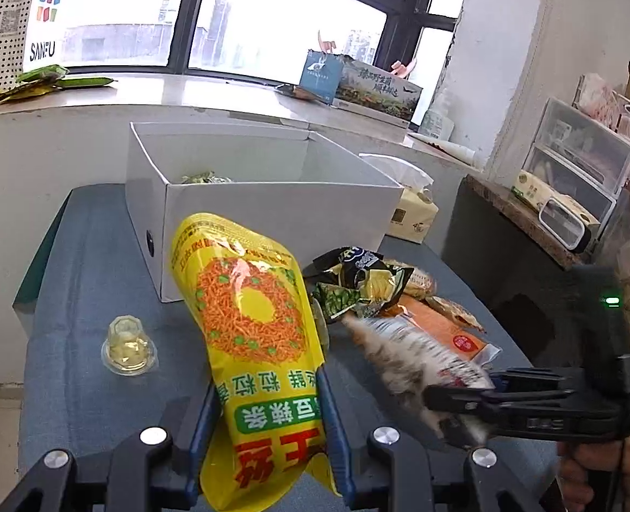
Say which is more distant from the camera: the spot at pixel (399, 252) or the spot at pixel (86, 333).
the spot at pixel (399, 252)

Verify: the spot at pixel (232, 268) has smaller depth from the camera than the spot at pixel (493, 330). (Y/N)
Y

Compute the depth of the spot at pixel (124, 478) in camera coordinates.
5.2 cm

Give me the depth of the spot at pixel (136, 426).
18.4 cm

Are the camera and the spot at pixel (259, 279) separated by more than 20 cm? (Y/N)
N

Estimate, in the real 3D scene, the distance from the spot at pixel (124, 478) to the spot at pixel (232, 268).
7.9 cm

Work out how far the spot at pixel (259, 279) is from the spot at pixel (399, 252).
43.3 cm

